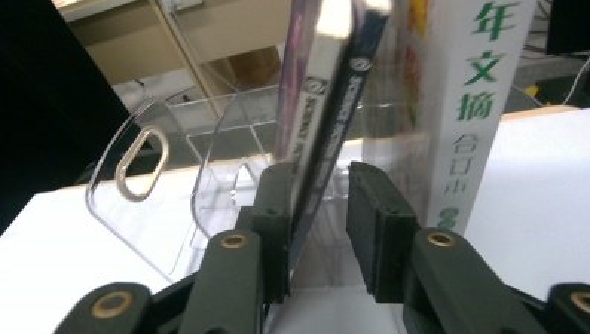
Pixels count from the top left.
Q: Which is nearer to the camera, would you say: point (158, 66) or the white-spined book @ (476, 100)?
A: white-spined book @ (476, 100)
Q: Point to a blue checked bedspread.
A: no blue checked bedspread in view
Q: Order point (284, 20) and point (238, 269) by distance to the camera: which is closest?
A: point (238, 269)
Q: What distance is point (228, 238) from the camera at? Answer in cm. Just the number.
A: 7.0
